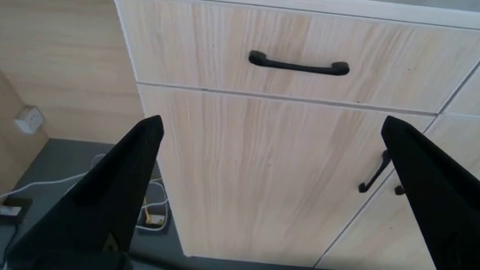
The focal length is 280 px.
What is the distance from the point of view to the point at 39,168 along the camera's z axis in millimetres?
1293

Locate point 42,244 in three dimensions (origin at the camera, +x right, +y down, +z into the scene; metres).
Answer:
(-0.044, 0.025, 0.069)

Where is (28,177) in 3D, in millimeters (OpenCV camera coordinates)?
(-865, 173, 1268)

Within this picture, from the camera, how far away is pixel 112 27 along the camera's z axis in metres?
0.922

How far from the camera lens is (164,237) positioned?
1127 mm

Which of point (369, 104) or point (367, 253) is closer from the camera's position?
point (369, 104)

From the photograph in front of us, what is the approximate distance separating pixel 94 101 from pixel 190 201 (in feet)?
2.442

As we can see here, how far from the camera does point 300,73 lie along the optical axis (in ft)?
1.170

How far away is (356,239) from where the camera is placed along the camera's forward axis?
0.763 m

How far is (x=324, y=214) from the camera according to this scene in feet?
2.158

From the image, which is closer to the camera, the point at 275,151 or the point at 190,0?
the point at 190,0

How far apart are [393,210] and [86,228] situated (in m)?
0.674

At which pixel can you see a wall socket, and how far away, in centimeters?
(26, 120), 119.7 centimeters

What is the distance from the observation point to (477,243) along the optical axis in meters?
0.073

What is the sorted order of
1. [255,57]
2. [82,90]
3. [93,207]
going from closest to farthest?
1. [93,207]
2. [255,57]
3. [82,90]

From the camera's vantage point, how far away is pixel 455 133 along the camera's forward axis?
41.9 centimetres

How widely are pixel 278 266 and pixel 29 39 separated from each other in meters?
1.103
